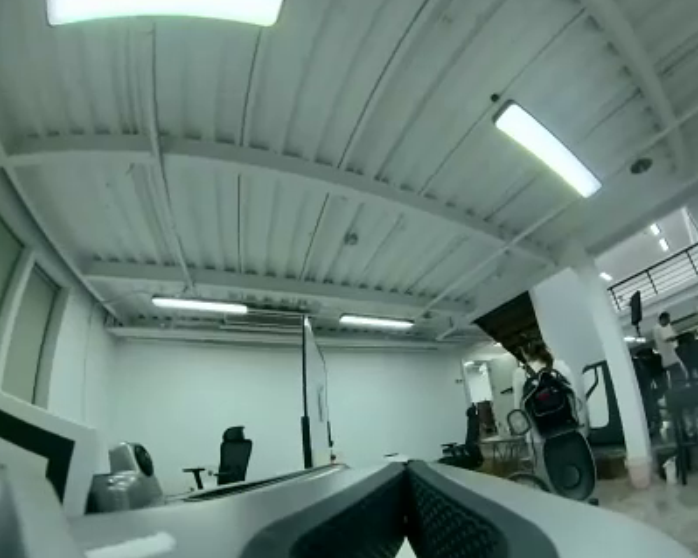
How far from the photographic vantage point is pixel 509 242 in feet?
8.164

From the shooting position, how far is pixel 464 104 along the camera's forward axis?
1.575 m

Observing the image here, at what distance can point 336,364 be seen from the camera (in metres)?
4.561

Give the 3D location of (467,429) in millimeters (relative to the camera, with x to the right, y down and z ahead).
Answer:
(1634, 2105, 3055)

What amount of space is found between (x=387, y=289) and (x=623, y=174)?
123.96 inches

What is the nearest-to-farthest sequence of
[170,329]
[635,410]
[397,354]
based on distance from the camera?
1. [635,410]
2. [170,329]
3. [397,354]

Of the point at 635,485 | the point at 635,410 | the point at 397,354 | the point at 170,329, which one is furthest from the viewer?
the point at 397,354

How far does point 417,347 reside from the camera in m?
4.872

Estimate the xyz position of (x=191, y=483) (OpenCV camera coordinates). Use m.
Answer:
(-2.507, 2.795, 3.020)

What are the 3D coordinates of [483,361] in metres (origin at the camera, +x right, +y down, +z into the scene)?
(2.776, 1.655, 4.807)

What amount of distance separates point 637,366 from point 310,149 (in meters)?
4.784

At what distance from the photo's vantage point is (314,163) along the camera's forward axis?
2.025m

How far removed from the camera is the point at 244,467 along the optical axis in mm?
2222

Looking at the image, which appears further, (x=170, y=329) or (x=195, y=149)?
(x=170, y=329)

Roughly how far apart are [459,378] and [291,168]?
503.1 centimetres

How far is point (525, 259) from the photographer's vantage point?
3.083 meters

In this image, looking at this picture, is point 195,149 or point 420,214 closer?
point 195,149

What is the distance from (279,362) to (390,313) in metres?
2.075

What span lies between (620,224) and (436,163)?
2.219 meters

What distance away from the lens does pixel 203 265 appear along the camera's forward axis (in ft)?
10.191

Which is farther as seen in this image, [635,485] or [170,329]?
[170,329]

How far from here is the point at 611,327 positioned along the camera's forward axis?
191.2 centimetres

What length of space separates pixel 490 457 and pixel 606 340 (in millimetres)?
2342
